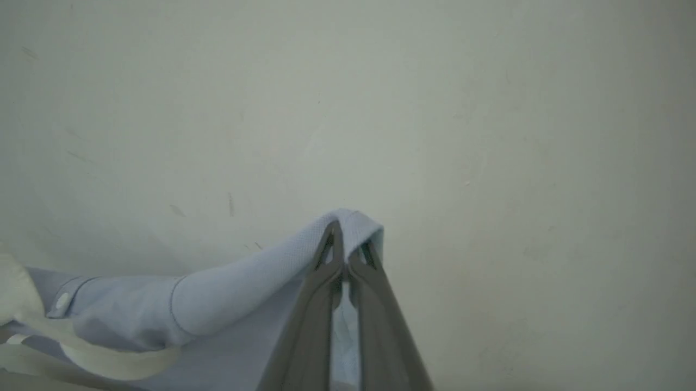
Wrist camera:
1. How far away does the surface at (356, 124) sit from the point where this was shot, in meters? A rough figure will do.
Approximately 0.19 meters.
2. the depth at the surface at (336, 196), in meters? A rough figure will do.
Approximately 0.22 meters.
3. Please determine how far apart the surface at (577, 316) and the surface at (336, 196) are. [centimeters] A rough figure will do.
Approximately 24 centimeters.
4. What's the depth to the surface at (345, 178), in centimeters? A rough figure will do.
Approximately 21 centimeters.
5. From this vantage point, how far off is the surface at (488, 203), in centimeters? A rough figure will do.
Approximately 20 centimeters.
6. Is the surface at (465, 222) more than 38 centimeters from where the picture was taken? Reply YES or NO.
NO.
